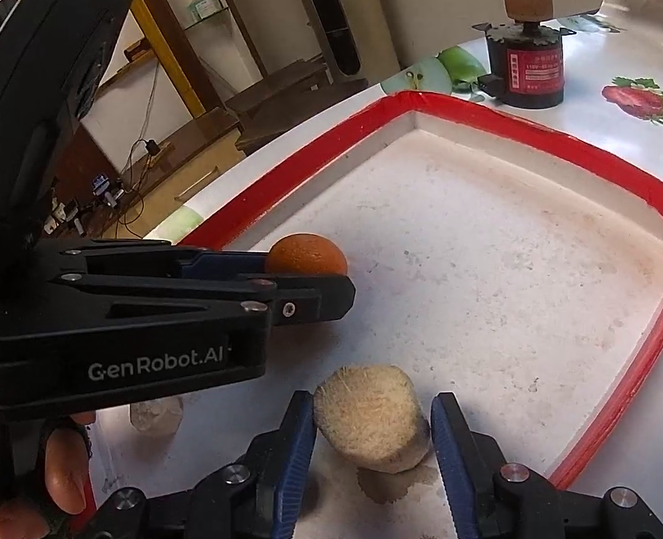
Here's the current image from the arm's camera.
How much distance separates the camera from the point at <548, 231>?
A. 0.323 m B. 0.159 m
B
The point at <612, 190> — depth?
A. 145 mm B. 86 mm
A
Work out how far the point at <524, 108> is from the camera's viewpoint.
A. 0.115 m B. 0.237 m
B
